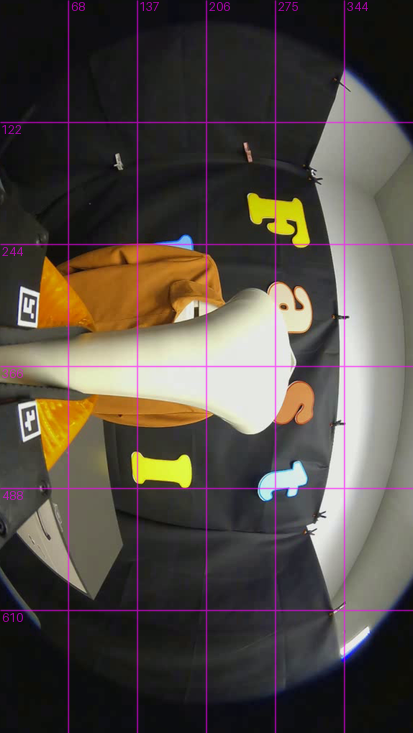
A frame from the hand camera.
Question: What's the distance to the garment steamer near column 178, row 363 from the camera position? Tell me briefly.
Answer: Estimated at 11.3 cm.

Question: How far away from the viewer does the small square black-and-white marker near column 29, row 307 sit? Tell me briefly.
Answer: I'd estimate 5.9 cm.

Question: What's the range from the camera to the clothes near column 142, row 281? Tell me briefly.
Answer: Approximately 49.9 cm.

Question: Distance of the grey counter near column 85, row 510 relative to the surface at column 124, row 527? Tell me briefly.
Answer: Roughly 66.7 cm.

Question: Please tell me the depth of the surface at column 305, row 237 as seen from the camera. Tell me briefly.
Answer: Looks like 90.7 cm.

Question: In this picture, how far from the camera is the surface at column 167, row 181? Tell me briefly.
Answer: I'd say 84.5 cm.

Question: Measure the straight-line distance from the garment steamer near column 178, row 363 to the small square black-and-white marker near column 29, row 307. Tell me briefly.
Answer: Somewhere around 8.1 cm.

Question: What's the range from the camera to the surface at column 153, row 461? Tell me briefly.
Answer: Estimated at 95.6 cm.

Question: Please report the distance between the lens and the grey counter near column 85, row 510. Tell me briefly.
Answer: 45.1 cm from the camera.

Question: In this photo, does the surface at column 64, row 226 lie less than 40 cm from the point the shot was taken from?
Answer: No

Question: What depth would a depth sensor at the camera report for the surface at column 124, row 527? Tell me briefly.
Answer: 93.2 cm.

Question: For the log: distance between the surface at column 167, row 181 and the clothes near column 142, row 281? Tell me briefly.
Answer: Somewhere around 76.3 cm.

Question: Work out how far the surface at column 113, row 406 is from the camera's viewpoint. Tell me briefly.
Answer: Roughly 50.1 cm from the viewpoint.

